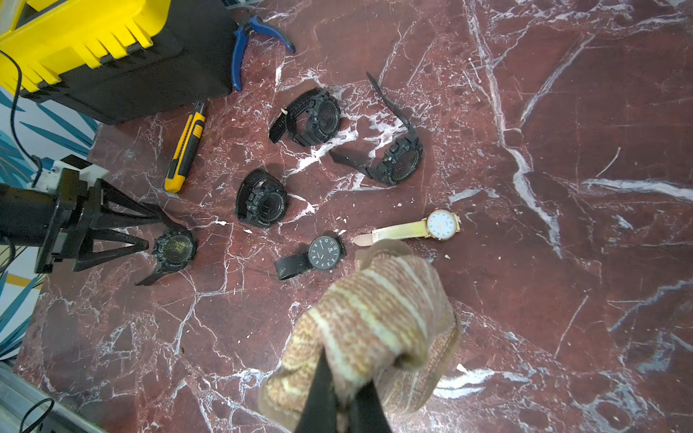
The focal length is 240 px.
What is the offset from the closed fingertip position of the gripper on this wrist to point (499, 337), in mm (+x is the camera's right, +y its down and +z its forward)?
(153, 61, 139)

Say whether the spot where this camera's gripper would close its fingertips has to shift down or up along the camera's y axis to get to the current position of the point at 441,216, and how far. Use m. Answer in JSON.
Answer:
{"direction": "up", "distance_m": 0.047}

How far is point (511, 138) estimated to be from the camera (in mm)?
270

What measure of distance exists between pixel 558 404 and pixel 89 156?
850 millimetres

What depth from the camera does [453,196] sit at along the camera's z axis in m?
0.275

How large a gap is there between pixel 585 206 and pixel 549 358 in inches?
5.44

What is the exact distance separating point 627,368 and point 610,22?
0.324m

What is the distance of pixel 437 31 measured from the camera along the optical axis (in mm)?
327

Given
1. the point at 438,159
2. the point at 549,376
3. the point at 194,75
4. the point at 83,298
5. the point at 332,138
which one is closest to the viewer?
the point at 549,376

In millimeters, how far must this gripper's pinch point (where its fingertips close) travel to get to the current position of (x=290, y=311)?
231

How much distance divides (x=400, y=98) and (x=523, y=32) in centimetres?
15.5

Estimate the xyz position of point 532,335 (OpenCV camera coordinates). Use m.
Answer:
(0.180, 0.106, 0.227)

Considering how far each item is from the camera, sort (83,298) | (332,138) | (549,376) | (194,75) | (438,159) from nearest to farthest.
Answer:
(549,376) → (438,159) → (332,138) → (194,75) → (83,298)

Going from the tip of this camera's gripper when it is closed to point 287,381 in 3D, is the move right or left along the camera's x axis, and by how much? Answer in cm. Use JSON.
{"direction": "left", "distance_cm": 1.9}

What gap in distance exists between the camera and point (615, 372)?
204 mm

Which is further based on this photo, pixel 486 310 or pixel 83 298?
pixel 83 298

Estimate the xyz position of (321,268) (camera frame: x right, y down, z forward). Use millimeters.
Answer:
(-23, 62, 291)

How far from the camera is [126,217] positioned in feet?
0.977

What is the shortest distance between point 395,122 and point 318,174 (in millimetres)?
120

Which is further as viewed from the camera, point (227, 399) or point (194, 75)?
point (194, 75)

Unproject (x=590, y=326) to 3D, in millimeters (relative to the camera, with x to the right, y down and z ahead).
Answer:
(222, 93, 215)

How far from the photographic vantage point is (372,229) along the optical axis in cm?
29.7

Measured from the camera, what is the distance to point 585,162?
243mm

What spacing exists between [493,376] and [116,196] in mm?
468

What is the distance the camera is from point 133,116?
0.495 m

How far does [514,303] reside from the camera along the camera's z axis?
9.30 inches

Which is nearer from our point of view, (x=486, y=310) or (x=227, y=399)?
(x=486, y=310)
